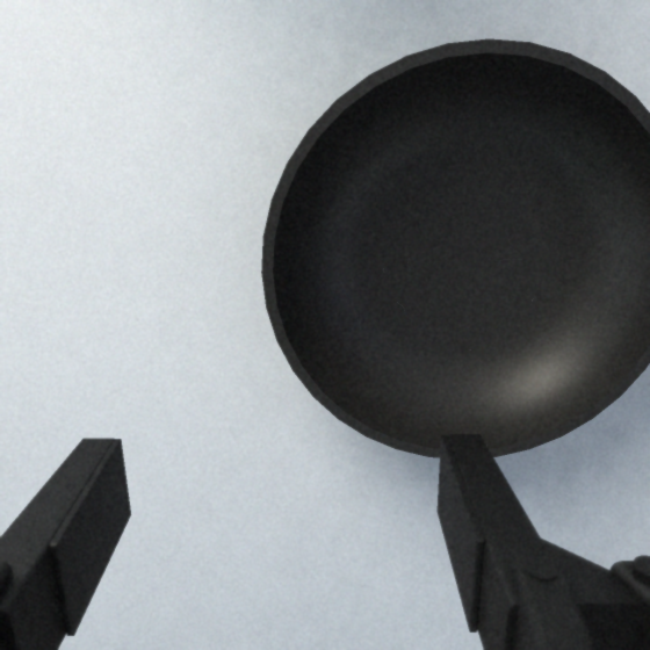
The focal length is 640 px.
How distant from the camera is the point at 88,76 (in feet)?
0.587

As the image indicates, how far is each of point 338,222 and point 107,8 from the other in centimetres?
8.5

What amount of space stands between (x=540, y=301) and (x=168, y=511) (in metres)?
0.143

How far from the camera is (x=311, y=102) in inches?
7.10

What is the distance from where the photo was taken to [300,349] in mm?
178

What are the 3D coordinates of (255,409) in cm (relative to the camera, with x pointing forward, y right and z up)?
(21.1, -2.3, -2.8)

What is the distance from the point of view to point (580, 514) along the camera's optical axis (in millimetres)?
221

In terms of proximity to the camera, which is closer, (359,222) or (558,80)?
(558,80)

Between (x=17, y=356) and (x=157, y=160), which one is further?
(x=17, y=356)

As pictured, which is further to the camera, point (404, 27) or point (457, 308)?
point (457, 308)

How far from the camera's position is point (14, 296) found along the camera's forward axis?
0.200 m

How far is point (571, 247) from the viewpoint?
187 millimetres

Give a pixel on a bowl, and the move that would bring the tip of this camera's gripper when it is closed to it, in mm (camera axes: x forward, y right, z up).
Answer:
[467,248], offset (55, 51, 54)

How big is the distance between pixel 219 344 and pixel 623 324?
0.120 m

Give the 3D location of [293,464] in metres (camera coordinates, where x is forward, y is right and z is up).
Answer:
(0.217, -0.011, -0.047)

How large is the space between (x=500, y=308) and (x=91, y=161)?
129mm

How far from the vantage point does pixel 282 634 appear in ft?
0.786

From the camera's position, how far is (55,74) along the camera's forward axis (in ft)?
0.588
